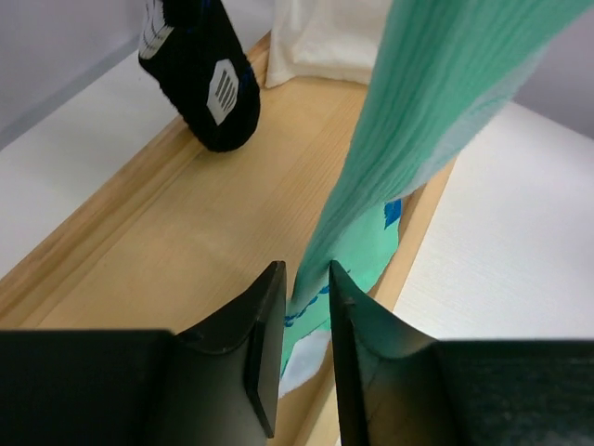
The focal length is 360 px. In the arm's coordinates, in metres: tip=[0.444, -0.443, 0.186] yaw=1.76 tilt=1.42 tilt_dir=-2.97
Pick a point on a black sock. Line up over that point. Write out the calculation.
Black sock: at (190, 50)
Where the gripper would land: (304, 270)
Gap right in the image ≈ -0.075 m
Gap up in the image ≈ 0.160 m
Image right, in the arm's axes = (cos(yaw), sin(yaw)) = (cos(1.76), sin(1.76)) = (-0.188, 0.982)
Image up, in the arm's axes = (-sin(yaw), cos(yaw)) = (-0.982, -0.188)
Move = gap right × image right + gap up × image up = -0.075 × (-0.188, 0.982) + 0.160 × (-0.982, -0.188) = (-0.143, -0.104) m
Goal = tip + move = (0.444, -0.443) + (-0.143, -0.104) = (0.301, -0.547) m
Distance to move = √((-0.143)² + (-0.104)²) = 0.177 m
Lined up to begin with (within 0.02 m)? 0.177 ≥ 0.02, so no
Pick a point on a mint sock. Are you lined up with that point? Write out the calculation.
Mint sock: at (419, 113)
Where the gripper would land: (304, 270)
Gap right in the image ≈ 0.021 m
Gap up in the image ≈ 0.010 m
Image right, in the arm's axes = (cos(yaw), sin(yaw)) = (cos(1.76), sin(1.76)) = (-0.188, 0.982)
Image up, in the arm's axes = (-sin(yaw), cos(yaw)) = (-0.982, -0.188)
Move = gap right × image right + gap up × image up = 0.021 × (-0.188, 0.982) + 0.010 × (-0.982, -0.188) = (-0.014, 0.019) m
Goal = tip + move = (0.444, -0.443) + (-0.014, 0.019) = (0.430, -0.424) m
Distance to move = √((-0.014)² + 0.019²) = 0.024 m
Lined up (within 0.02 m)? 0.024 ≥ 0.02, so no
